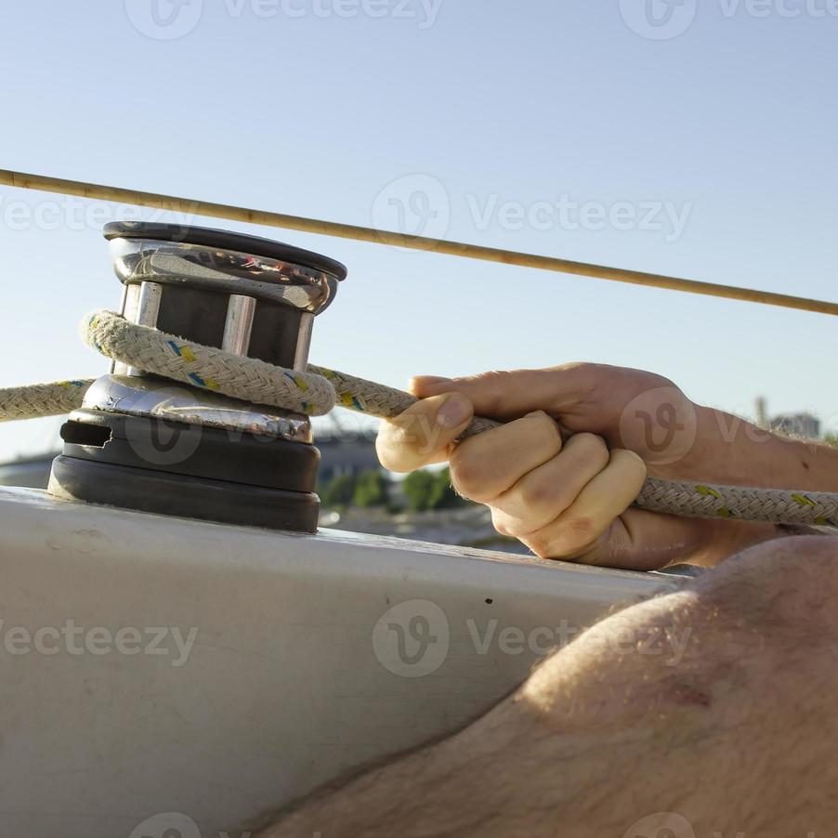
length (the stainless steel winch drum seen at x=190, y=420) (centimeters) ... 14.5
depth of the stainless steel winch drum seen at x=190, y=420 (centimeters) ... 82.7
